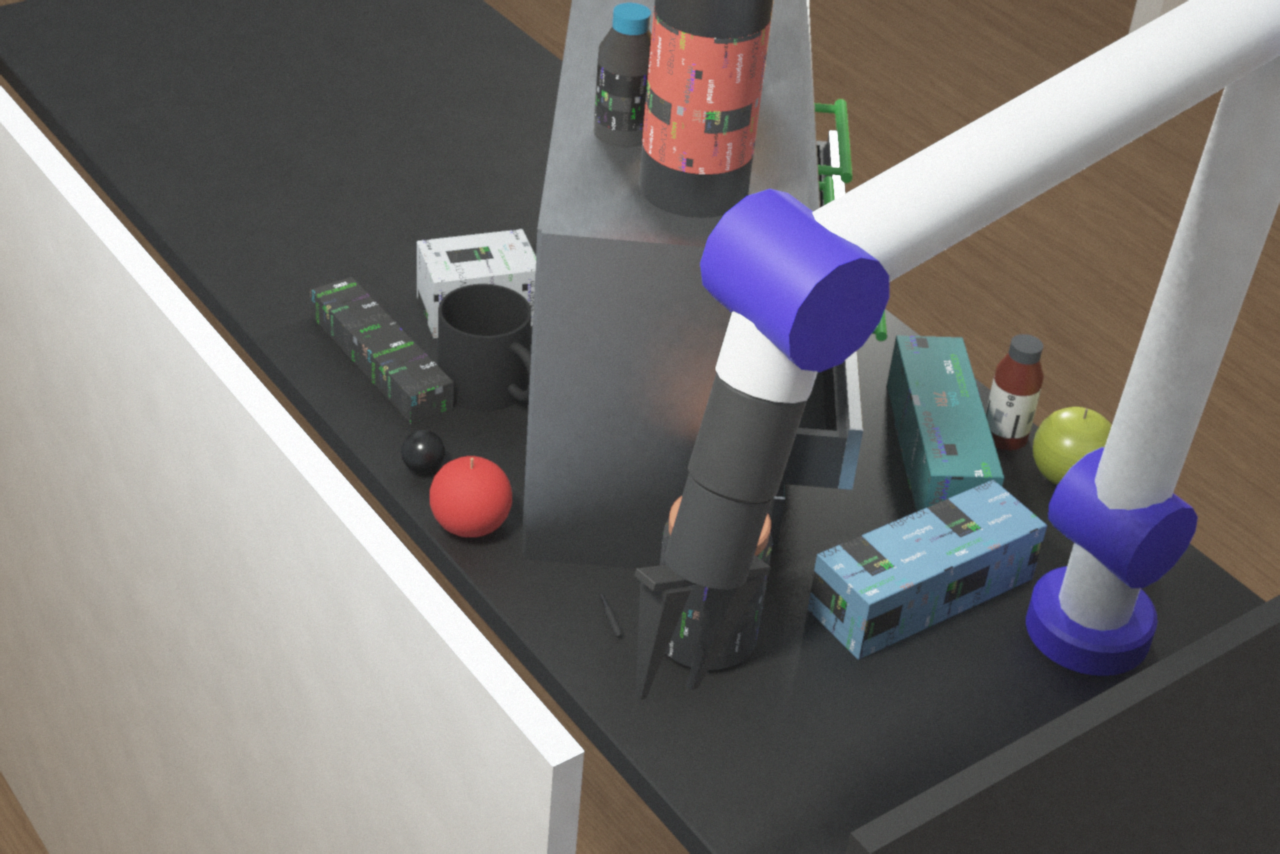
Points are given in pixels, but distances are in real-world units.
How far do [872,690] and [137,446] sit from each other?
0.621 meters

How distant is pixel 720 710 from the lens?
5.181 ft

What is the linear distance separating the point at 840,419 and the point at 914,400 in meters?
0.190

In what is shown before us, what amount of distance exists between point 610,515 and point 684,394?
146mm

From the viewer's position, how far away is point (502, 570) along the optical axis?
1.688m

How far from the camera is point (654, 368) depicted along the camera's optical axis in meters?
1.566

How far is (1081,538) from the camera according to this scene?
62.53 inches

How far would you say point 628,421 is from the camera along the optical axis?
5.252ft

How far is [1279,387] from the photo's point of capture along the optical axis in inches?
128.49

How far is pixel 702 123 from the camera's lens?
57.93 inches

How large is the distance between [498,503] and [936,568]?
37.8 cm

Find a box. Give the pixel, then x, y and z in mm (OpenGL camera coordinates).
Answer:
(925, 568), at (239, -118, -1634)

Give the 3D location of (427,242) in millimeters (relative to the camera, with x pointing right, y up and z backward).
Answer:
(-213, 185, -1952)

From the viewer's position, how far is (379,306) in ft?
6.302

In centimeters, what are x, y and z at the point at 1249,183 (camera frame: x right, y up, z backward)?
(43.0, 17.2, -137.6)

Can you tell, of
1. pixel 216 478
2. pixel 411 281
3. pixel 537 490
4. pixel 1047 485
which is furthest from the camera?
pixel 411 281

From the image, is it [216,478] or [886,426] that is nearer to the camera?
[216,478]

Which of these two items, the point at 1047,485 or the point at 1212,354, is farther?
the point at 1047,485
